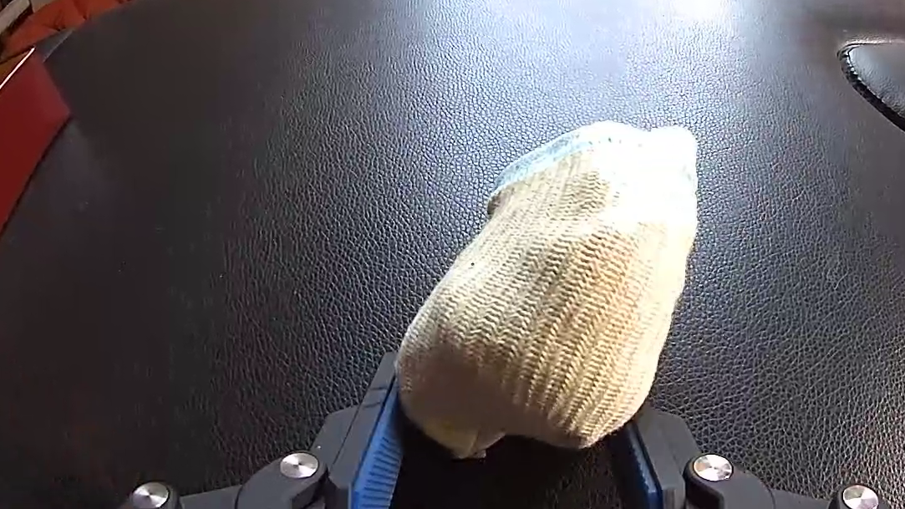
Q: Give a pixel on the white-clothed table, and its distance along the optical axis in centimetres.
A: no white-clothed table visible
Q: How far does the black table at [422, 48] lie from the point of view of this shot? A rough figure will do.
A: ~25 cm
Q: Find a rolled cream knitted sock and give the pixel.
A: [572, 291]
